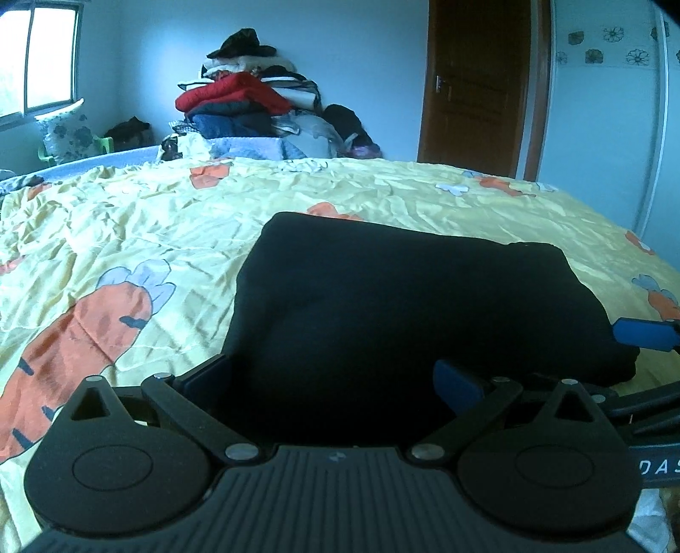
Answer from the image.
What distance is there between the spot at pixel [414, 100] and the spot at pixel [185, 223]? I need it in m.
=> 2.296
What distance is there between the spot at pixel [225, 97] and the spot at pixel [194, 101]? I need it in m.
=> 0.263
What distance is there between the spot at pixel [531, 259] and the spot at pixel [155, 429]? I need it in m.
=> 0.278
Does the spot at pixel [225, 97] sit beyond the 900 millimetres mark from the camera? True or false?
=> true
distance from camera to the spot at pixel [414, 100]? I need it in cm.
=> 205.3
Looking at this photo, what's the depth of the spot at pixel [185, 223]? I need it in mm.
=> 339
